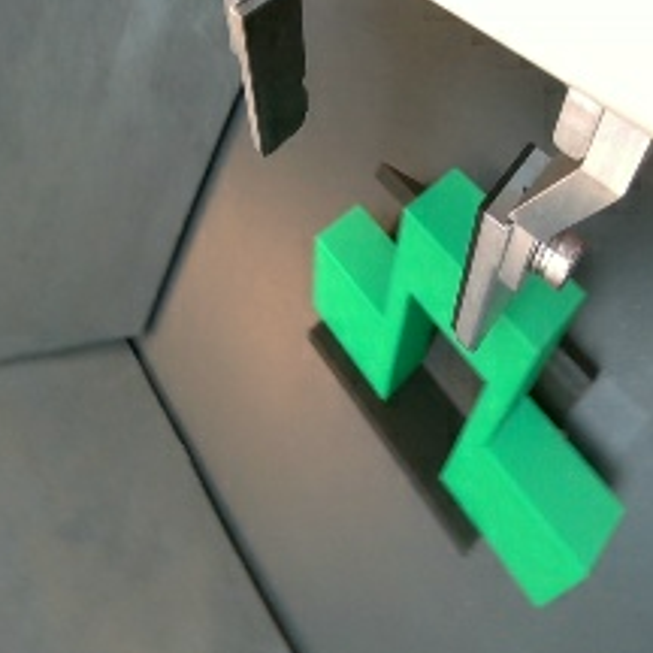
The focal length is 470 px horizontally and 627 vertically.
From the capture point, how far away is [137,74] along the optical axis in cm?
33.0

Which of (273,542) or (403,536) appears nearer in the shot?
(403,536)

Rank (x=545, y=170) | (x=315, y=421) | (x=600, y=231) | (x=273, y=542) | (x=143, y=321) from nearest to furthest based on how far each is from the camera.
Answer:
1. (x=545, y=170)
2. (x=600, y=231)
3. (x=315, y=421)
4. (x=273, y=542)
5. (x=143, y=321)

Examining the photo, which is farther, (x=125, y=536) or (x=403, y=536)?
(x=125, y=536)

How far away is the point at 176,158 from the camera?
35.2 cm

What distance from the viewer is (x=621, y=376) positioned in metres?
0.21

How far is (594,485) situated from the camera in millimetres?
189

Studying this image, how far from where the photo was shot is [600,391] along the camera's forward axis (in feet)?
0.72

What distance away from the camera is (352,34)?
0.953ft

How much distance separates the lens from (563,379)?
0.18m

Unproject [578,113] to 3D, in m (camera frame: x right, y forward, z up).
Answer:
(0.046, 0.082, 0.029)

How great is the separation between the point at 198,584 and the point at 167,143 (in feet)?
0.79

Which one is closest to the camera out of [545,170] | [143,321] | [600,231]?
[545,170]

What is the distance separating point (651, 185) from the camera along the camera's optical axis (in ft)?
0.68

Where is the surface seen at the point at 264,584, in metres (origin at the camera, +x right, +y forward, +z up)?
(-0.044, 0.342, -0.139)

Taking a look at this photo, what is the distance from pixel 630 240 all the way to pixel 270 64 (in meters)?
0.17

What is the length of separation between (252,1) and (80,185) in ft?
0.91

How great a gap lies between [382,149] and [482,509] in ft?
0.53

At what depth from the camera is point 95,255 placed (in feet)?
1.24

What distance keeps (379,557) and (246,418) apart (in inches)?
4.81

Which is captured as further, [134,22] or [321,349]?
[134,22]

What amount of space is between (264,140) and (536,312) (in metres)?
0.10

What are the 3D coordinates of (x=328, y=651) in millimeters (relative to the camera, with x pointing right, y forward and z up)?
(1, 313, -160)
